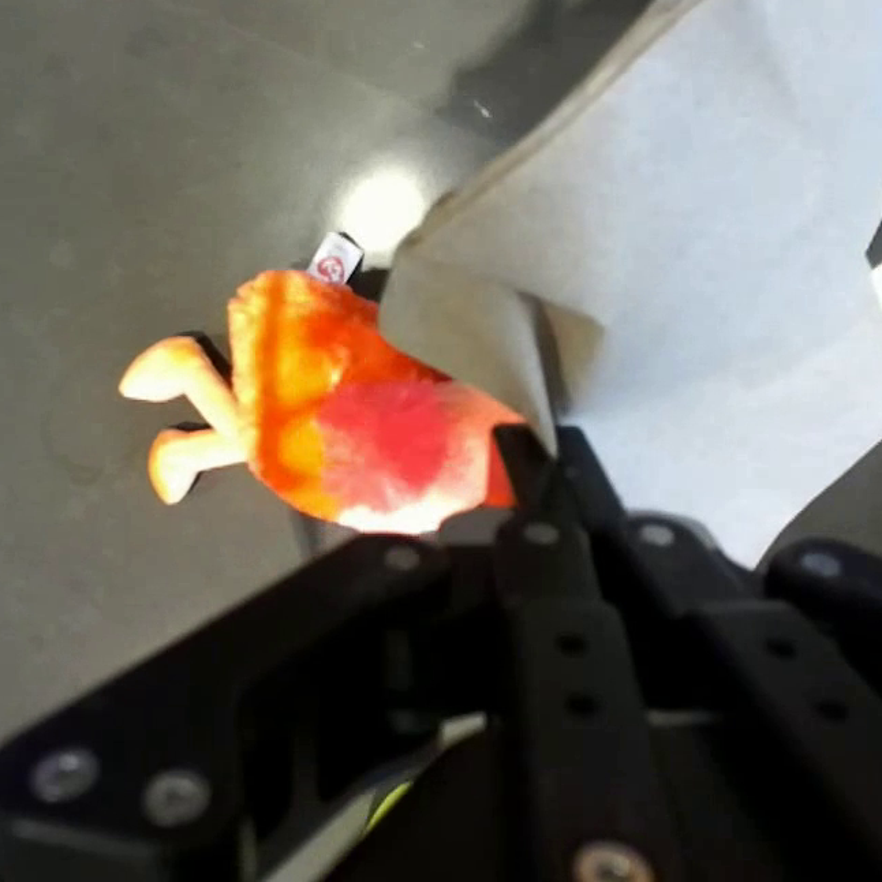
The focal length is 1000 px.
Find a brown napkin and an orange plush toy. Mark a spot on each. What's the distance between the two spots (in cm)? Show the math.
Brown napkin: at (699, 239), depth ≈ 14.9 cm
Orange plush toy: at (295, 376), depth ≈ 33.6 cm
Gap in the image plane ≈ 7.5 cm
Depth gap = 33.6 − 14.9 = 18.7 cm
Distance = √(gap in the image plane² + depth gap²) = √(7.5² + 18.7²) = 20.1 cm
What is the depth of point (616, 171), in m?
0.141
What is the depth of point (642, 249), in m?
0.148
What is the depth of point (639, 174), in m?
0.142
